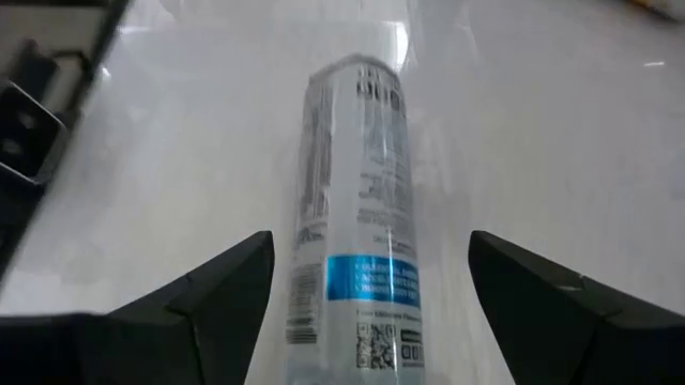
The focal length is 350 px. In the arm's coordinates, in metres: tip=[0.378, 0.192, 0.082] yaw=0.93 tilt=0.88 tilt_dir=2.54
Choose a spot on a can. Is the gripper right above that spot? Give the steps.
Can: at (353, 325)
Spot straight below the gripper: (371, 269)
Gap right in the image ≈ -0.007 m
Gap up in the image ≈ -0.019 m
Image right, in the arm's axes = (cos(yaw), sin(yaw)) = (cos(0.93), sin(0.93)) = (0.598, 0.802)
Image up, in the arm's axes = (-sin(yaw), cos(yaw)) = (-0.802, 0.598)
Move = gap right × image right + gap up × image up = -0.007 × (0.598, 0.802) + (-0.019) × (-0.802, 0.598) = (0.011, -0.017) m
New position = tip + move = (0.378, 0.192) + (0.011, -0.017) = (0.389, 0.175) m
Distance to move = √(0.011² + (-0.017)²) = 0.02025 m
Lined up (within 0.02 m)? 0.02025 ≥ 0.02, so no
